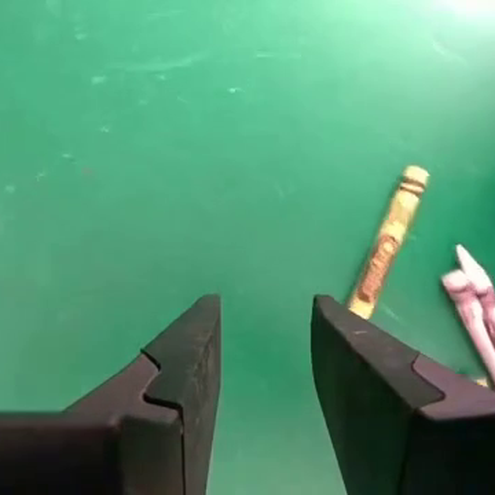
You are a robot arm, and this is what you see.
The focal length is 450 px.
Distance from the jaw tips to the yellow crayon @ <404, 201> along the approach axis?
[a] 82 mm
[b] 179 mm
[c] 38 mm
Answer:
a
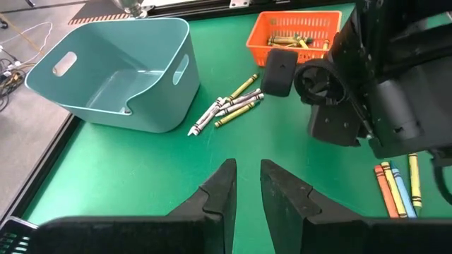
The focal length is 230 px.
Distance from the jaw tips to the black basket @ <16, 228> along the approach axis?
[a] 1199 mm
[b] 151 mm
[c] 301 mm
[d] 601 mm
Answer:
b
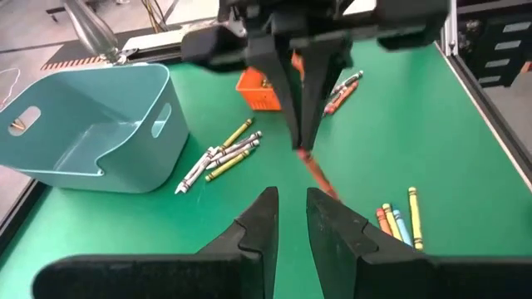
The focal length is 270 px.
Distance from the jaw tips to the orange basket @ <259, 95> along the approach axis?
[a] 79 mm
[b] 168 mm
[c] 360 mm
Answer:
c
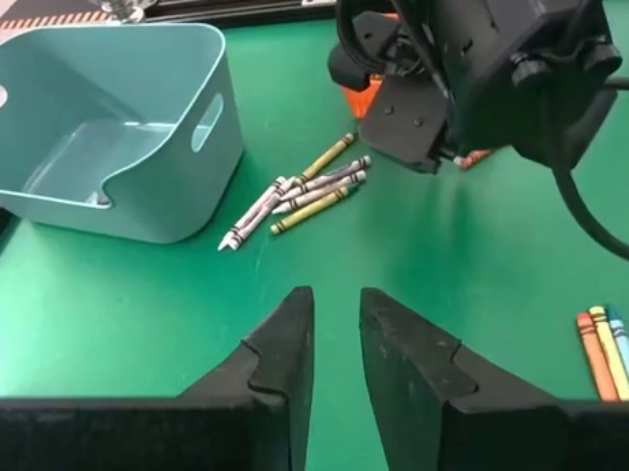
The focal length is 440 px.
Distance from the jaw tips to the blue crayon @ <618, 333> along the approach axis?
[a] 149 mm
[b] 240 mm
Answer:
a
